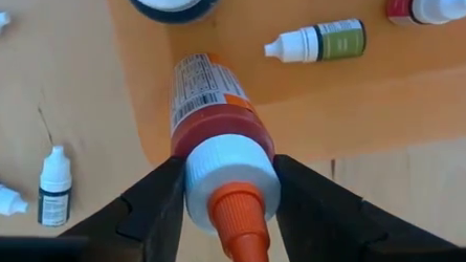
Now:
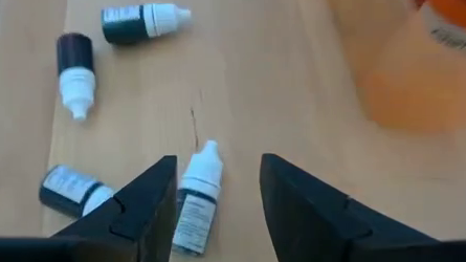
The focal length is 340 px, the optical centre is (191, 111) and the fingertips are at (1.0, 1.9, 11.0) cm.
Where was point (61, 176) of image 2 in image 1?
out of view
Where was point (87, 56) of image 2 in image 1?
out of view
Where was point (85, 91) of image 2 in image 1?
out of view
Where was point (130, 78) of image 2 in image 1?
out of view
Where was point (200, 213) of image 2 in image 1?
[56, 204]
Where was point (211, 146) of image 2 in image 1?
[57, 150]
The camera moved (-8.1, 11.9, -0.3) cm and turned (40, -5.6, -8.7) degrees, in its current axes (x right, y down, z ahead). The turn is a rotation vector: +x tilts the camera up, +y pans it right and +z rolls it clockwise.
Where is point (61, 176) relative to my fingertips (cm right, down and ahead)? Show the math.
Same point in image 1: out of view, so can't triangulate
Depth by eye ≈ 14.2 cm
Right of the camera = (x - centre x) × depth / focal length = (61 - 191) × 14.2 / 340 = -5.4 cm
Down from the camera = (y - centre y) × depth / focal length = (176 - 111) × 14.2 / 340 = 2.7 cm
From the fingertips = (right, down, depth) - fingertips = (-5.4, 2.7, 14.2) - (1.0, 1.9, 11.0) = (-6.4, 0.8, 3.2) cm
Would closing now pinch that exact spot? no
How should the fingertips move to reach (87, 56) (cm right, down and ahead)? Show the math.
Same point in image 1: out of view, so can't triangulate
Depth by eye ≈ 17.6 cm
Right of the camera = (x - centre x) × depth / focal length = (87 - 191) × 17.6 / 340 = -5.4 cm
Down from the camera = (y - centre y) × depth / focal length = (56 - 111) × 17.6 / 340 = -2.8 cm
From the fingertips = (right, down, depth) - fingertips = (-5.4, -2.8, 17.6) - (1.0, 1.9, 11.0) = (-6.4, -4.7, 6.6) cm
Would closing now pinch that exact spot? no
